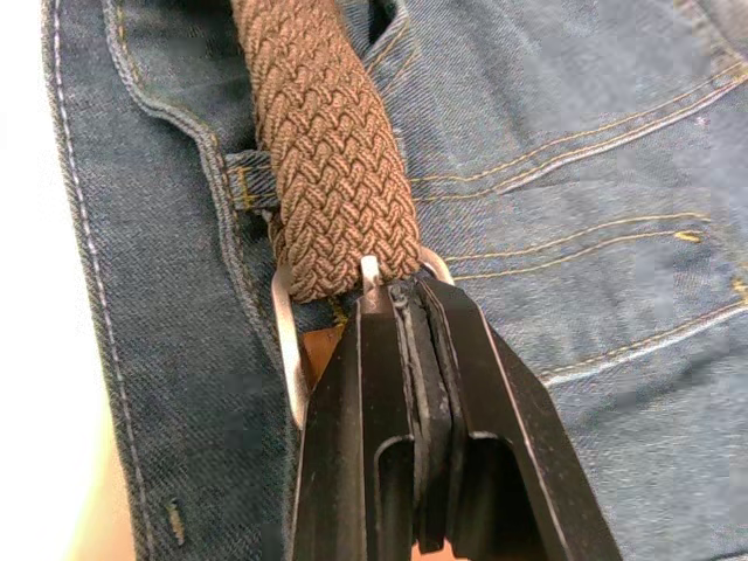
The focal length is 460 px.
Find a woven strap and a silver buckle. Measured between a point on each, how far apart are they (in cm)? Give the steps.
Woven strap: at (327, 153), depth ≈ 9.5 cm
Silver buckle: at (288, 332), depth ≈ 9.9 cm
Gap across the image ≈ 3.8 cm
Depth gap = 9.9 − 9.5 = 0.4 cm
Distance = √(gap across the image² + depth gap²) = √(3.8² + 0.4²) = 3.8 cm
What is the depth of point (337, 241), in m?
0.09
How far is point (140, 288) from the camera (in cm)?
11.2
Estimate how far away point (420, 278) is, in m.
0.09
